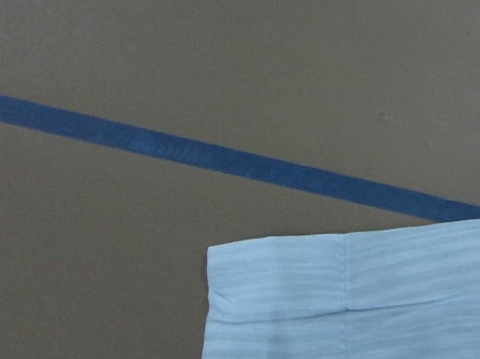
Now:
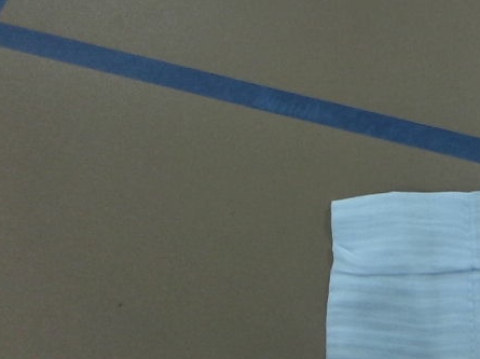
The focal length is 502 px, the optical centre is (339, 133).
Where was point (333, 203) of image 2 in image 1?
[210, 249]
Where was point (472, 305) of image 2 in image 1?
[345, 347]
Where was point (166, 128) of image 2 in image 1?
[32, 175]
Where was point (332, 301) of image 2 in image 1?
[207, 350]
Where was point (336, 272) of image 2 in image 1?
[210, 320]
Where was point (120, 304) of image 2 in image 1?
out of view
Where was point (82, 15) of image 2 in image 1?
out of view
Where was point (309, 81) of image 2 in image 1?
[188, 122]
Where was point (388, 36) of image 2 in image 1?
[272, 75]
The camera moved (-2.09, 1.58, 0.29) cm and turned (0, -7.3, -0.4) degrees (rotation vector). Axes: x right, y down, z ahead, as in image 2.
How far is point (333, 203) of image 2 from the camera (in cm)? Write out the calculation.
In image 1: (210, 249)
Lens distortion: small
Without the rotation = (210, 249) rotated by (0, 7.3, 0.4) degrees = (276, 246)
Shift in x = 276 - 333 = -57 px
Pixels from centre = 276 - 339 = -63 px
Depth = (focal length * move right - pixels from centre * move ahead) / shift = (502 * (-2.09) - (-63) * 0.29) / (-57) = (-1049.18 - (-18.27)) / (-57) = -1030.91 / (-57) = 18.1 cm
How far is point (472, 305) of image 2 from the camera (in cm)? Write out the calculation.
In image 1: (345, 347)
Lens distortion: small
Without the rotation = (345, 347) rotated by (0, 7.3, 0.4) degrees = (408, 349)
Shift in x = 408 - 472 = -64 px
Pixels from centre = 408 - 339 = 69 px
Depth = (focal length * move right - pixels from centre * move ahead) / shift = (502 * (-2.09) - 69 * 0.29) / (-64) = (-1049.18 - 20.01) / (-64) = -1069.19 / (-64) = 16.7 cm
